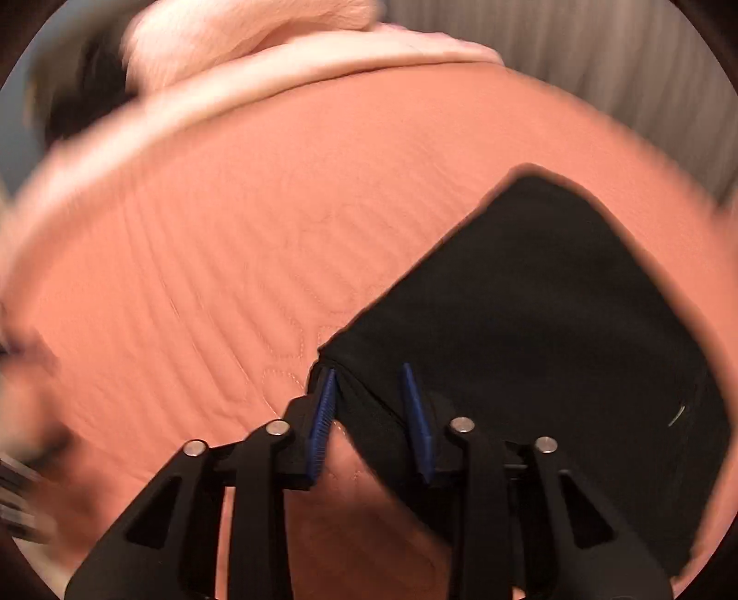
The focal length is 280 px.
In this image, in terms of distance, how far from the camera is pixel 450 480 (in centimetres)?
6.9

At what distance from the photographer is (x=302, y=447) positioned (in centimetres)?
7.9

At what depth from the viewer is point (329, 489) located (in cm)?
11.6

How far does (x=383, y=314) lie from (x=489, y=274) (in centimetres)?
8.2

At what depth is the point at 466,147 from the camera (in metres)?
0.289

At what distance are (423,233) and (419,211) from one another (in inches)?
0.98

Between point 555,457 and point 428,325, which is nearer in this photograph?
point 555,457

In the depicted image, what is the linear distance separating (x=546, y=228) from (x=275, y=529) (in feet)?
0.872

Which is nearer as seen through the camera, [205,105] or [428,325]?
[428,325]

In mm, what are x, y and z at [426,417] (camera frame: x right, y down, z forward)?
(19, 40, 92)

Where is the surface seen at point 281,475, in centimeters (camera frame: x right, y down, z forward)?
(-2.6, 5.0, 6.8)

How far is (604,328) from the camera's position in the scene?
15.8 cm

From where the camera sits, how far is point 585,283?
17.7 cm

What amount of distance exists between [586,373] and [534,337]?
5.2cm

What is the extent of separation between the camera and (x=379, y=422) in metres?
0.130

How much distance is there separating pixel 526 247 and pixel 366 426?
0.175 metres

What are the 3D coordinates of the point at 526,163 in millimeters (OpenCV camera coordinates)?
(188, -167, 278)

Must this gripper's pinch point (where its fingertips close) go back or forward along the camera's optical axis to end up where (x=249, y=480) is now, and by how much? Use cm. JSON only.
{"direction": "back", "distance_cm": 7.0}

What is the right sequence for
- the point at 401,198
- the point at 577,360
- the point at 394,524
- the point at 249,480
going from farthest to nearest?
the point at 401,198, the point at 577,360, the point at 394,524, the point at 249,480

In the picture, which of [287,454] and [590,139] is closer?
[287,454]

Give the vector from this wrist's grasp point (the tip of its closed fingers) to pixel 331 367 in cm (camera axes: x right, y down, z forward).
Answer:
(-2.1, -0.4, 1.1)

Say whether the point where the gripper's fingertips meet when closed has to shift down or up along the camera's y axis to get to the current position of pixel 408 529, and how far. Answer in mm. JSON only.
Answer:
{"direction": "down", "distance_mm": 73}

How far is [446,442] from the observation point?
0.262 feet

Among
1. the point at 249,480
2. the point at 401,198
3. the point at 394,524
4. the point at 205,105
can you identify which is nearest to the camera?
the point at 249,480

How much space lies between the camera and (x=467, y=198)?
0.767 ft

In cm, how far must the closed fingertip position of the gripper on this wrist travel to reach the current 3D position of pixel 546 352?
11.4

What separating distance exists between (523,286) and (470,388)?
0.276ft
